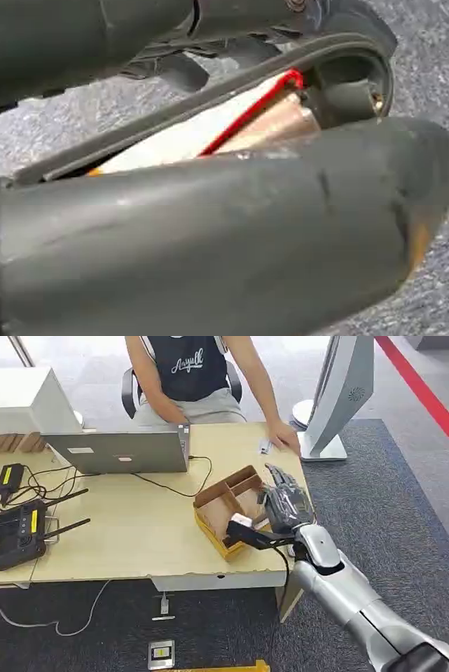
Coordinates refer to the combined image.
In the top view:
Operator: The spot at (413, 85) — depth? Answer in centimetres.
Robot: 42.6 cm
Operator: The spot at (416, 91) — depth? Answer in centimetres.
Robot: 42.3 cm
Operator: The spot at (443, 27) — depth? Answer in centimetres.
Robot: 42.2 cm
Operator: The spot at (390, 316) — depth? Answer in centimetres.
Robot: 38.8 cm
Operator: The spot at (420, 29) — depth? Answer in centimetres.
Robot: 43.6 cm
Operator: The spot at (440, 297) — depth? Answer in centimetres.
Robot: 36.7 cm
